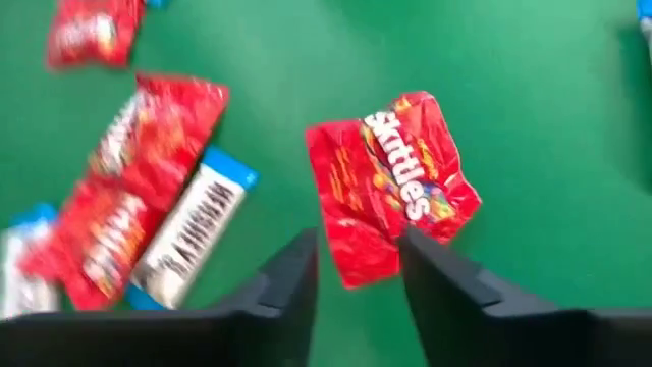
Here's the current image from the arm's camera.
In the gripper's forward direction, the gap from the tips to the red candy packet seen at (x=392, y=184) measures 4.9 centimeters.
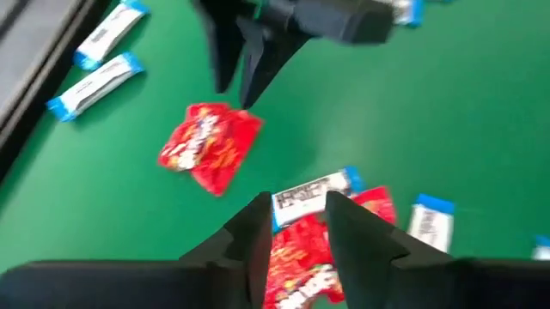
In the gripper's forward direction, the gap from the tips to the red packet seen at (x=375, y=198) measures 11.6 centimeters.
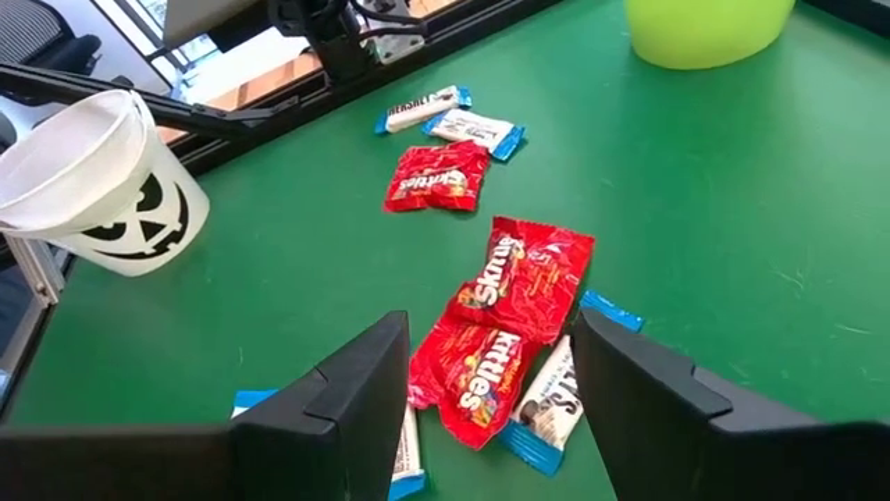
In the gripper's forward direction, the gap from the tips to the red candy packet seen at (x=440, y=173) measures 25.6 centimeters.
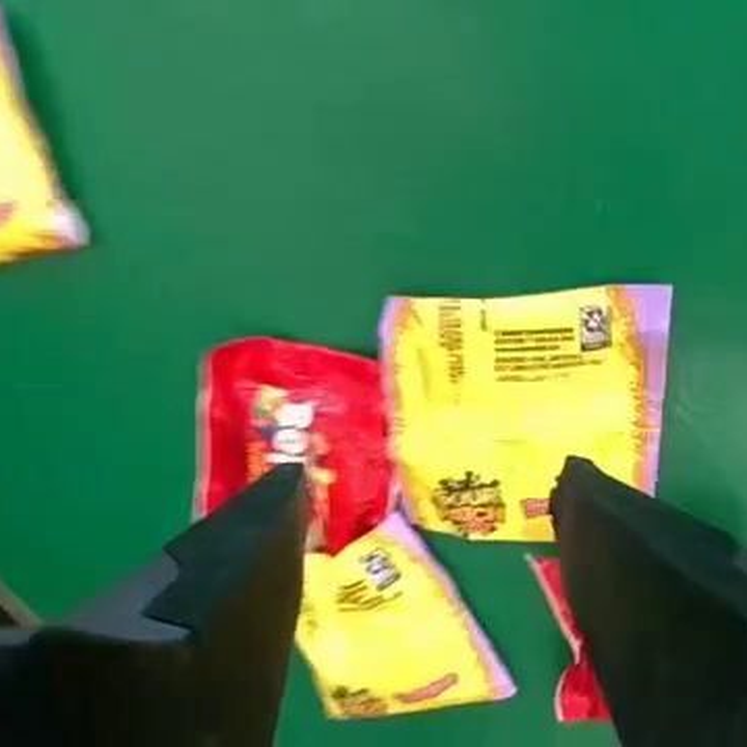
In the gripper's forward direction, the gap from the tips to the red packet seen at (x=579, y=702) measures 8.0 centimeters.
